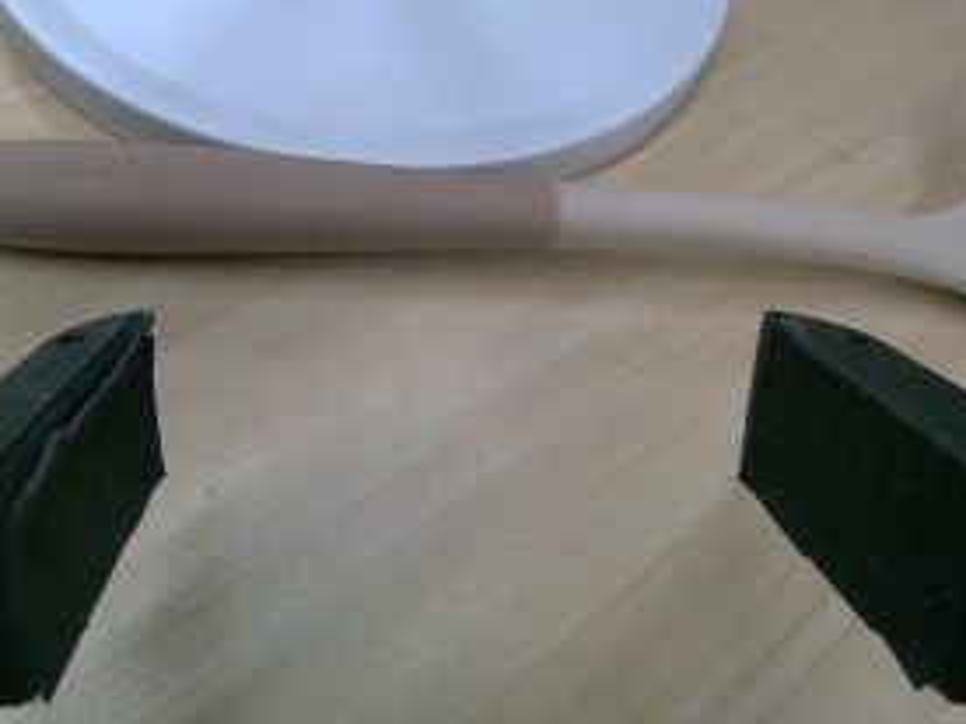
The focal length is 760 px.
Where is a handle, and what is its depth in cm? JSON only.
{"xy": [47, 194], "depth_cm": 14.5}
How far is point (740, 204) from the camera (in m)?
0.17
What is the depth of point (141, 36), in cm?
17.5
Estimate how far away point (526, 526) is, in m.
0.14
